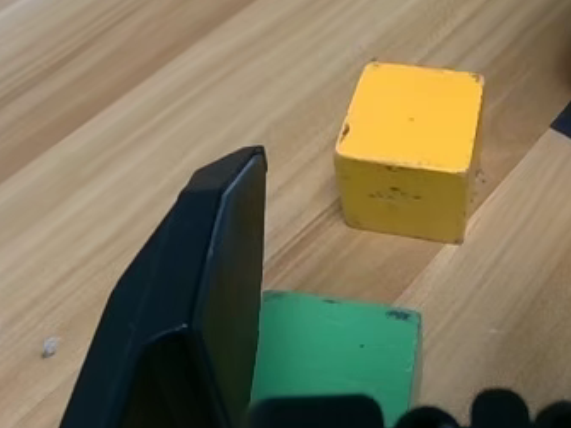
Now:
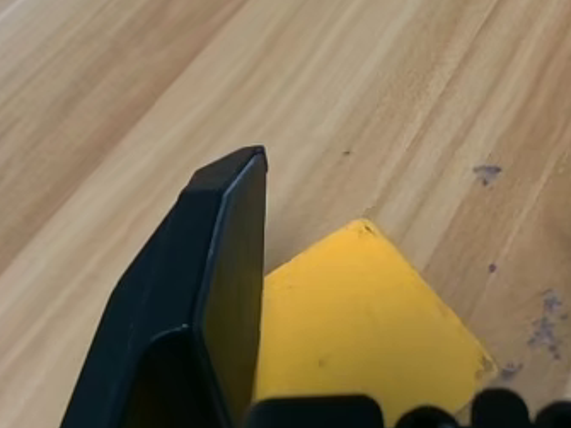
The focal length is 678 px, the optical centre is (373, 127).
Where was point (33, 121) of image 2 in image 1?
[164, 1]
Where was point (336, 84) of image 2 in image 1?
[376, 16]
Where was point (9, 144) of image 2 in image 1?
[146, 12]
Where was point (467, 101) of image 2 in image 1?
[463, 45]
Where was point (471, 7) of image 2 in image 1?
out of view
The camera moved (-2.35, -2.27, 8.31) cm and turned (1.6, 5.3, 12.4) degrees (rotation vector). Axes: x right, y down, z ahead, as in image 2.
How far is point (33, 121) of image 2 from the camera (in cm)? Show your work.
Match in image 1: (164, 1)
Lens distortion: small
Without the rotation = (164, 1) rotated by (-1.6, -5.3, -12.4) degrees = (73, 72)
Parallax in y = 72 - 121 = -49 px
Pixels from centre = 72 - 127 = -55 px
Depth = (focal length * move down - pixels from centre * move ahead) / parallax = (678 * (-2.27) - (-55) * 8.31) / (-49) = (-1539.06 - (-457.05)) / (-49) = -1082.01 / (-49) = 22.1 cm
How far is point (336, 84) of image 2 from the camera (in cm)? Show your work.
Match in image 1: (376, 16)
Lens distortion: small
Without the rotation = (376, 16) rotated by (-1.6, -5.3, -12.4) degrees = (292, 43)
Parallax in x = 292 - 336 = -44 px
Pixels from centre = 292 - 373 = -81 px
Depth = (focal length * move right - pixels from centre * move ahead) / parallax = (678 * (-2.35) - (-81) * 8.31) / (-44) = (-1593.3 - (-673.11)) / (-44) = -920.19 / (-44) = 20.9 cm
